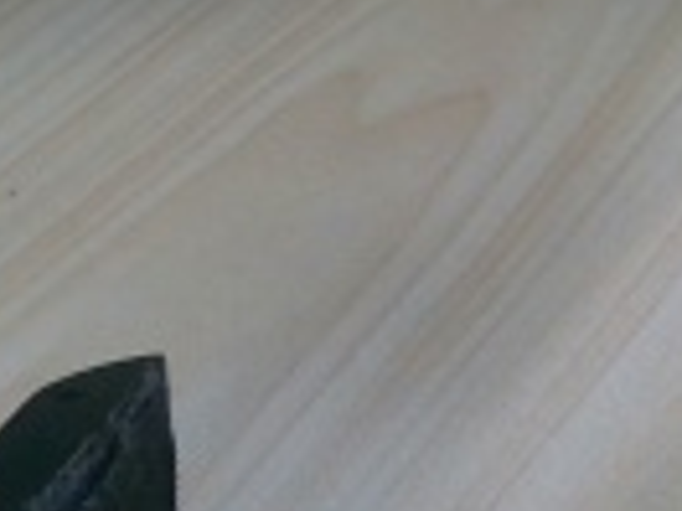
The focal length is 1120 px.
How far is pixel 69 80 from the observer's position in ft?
0.69

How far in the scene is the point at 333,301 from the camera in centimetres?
17.8

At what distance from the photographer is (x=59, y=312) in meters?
0.18

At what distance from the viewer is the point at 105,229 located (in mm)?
190

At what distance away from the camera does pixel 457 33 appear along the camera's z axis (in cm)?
21.1

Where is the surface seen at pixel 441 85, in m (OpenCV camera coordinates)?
(0.018, -0.030, 0.203)

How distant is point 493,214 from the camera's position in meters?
0.19

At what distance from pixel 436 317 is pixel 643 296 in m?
0.03

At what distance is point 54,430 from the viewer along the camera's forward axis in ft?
0.28

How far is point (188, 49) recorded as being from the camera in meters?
0.21

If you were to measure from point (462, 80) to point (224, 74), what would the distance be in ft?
0.14

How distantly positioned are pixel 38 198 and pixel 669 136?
0.355 ft

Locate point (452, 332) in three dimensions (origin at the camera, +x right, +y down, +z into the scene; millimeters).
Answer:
(17, 12, 173)

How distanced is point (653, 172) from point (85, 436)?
129 millimetres

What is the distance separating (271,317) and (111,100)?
56 mm

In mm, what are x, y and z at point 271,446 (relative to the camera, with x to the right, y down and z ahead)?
(-10, 28, 164)

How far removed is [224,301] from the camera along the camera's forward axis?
180 mm

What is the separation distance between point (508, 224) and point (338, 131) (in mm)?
35

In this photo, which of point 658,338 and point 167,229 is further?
point 167,229

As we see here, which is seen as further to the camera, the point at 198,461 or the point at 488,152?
the point at 488,152
